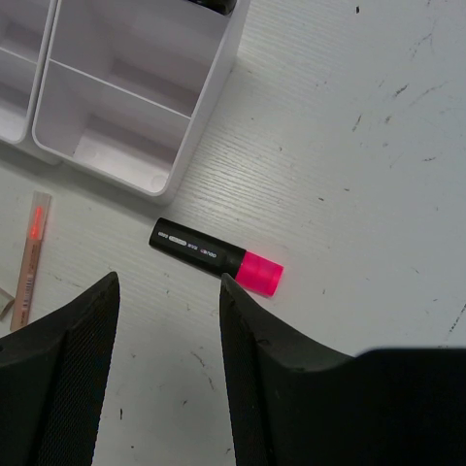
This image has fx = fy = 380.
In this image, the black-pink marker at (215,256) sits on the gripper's right.
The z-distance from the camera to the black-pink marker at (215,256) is 29.3 cm.
